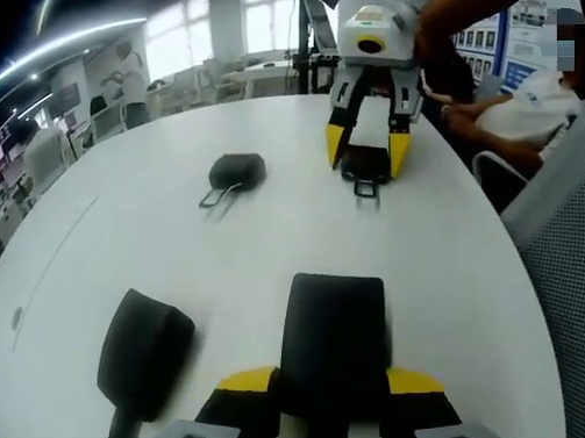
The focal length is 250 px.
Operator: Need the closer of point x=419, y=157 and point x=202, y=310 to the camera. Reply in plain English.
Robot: Going with point x=202, y=310.
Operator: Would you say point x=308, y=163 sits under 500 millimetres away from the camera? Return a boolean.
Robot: true
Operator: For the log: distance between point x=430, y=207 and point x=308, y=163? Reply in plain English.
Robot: My estimate is 144 millimetres.
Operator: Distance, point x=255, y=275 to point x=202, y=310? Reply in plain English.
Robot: About 44 millimetres.
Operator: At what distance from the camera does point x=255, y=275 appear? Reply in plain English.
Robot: It's about 165 millimetres away.
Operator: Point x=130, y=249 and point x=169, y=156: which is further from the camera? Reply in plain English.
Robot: Point x=169, y=156 is the more distant one.
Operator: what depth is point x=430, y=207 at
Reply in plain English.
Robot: 203 millimetres or so.
